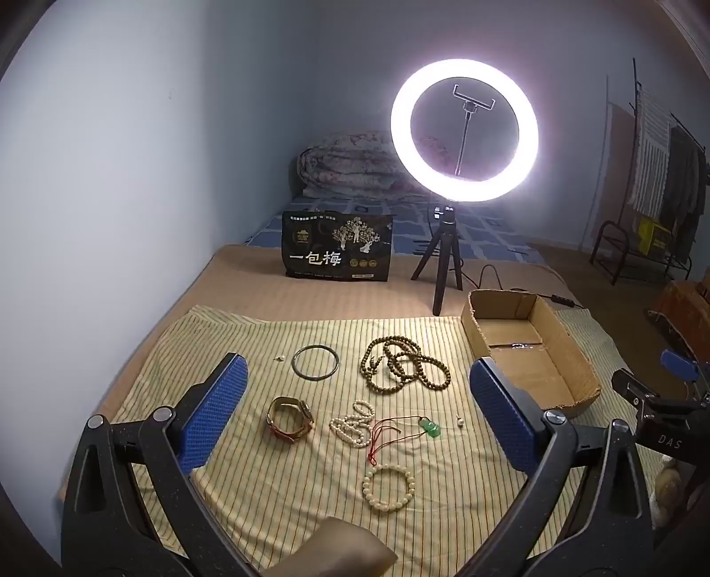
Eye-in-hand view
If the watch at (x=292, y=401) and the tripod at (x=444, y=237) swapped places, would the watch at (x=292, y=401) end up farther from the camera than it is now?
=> yes
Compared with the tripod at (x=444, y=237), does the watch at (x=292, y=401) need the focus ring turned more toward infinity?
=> no
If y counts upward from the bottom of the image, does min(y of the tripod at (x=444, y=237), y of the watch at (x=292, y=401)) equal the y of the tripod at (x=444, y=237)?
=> no
